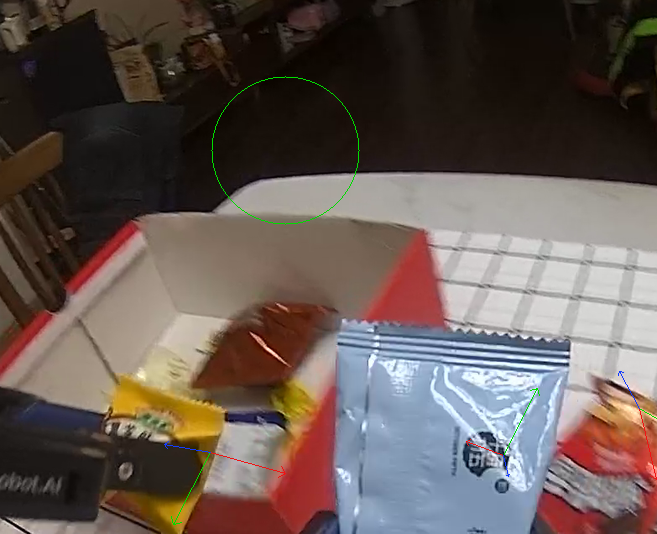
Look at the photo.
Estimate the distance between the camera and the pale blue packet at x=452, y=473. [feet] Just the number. 0.4
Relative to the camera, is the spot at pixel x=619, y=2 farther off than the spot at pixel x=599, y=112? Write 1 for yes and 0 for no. 1
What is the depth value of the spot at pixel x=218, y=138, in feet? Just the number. 10.0
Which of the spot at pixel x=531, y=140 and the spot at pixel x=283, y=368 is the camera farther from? spot at pixel x=531, y=140
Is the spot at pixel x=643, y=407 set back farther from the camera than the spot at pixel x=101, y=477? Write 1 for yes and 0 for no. 1
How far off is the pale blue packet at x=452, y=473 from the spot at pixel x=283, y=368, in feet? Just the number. 1.0
